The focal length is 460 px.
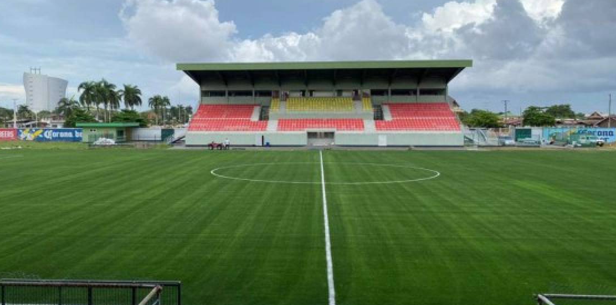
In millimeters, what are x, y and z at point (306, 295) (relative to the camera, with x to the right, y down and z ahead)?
(-41, 2941, 9497)

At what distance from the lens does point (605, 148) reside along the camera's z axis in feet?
225

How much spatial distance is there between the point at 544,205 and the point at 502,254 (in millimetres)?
8941

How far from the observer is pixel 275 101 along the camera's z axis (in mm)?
77763

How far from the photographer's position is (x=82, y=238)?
1384cm

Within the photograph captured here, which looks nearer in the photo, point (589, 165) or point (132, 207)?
point (132, 207)

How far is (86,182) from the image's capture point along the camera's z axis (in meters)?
26.6

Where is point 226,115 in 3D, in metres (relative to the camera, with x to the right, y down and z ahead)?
(-13.29, -5.99, 75.20)

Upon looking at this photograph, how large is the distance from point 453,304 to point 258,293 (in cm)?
390

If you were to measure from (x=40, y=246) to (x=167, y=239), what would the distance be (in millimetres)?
3440

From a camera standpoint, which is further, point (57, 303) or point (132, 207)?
point (132, 207)

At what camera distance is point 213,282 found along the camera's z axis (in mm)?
10185

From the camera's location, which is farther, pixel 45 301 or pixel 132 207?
pixel 132 207

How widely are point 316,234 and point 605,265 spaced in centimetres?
772

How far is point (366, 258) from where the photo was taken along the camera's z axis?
39.3ft

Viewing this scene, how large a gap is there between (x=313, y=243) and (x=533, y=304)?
611cm

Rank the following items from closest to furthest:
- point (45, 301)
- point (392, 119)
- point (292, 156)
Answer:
1. point (45, 301)
2. point (292, 156)
3. point (392, 119)

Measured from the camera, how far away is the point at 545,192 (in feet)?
76.6

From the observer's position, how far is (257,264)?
11.4m

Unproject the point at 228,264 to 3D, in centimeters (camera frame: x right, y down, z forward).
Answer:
(-197, 279, 1142)

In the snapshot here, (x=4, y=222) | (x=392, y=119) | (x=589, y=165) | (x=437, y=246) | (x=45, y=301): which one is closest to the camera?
(x=45, y=301)

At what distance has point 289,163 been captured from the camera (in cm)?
3977

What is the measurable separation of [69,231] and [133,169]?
809 inches
